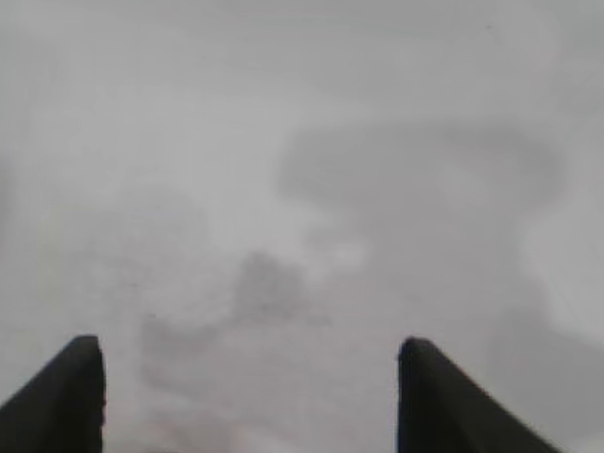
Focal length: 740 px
Operator: What distance is point [242, 347] from the camera at? Tell me briefly.
Robot: The depth is 239 millimetres.
Operator: the depth at point [29, 178]? Tell me briefly.
Robot: It's roughly 253 millimetres from the lens.
Operator: So how far is point [2, 257] from point [29, 178]? Tell me briefly.
Robot: 29 millimetres or so.
Operator: Estimate depth: point [395, 220]. Tell me briefly.
Robot: Maybe 233 millimetres.
Operator: I need to know: is point [2, 257] over 160 millimetres from the camera?
Robot: yes
Operator: Is point [571, 15] in excess of 500 millimetres from the lens?
Robot: no
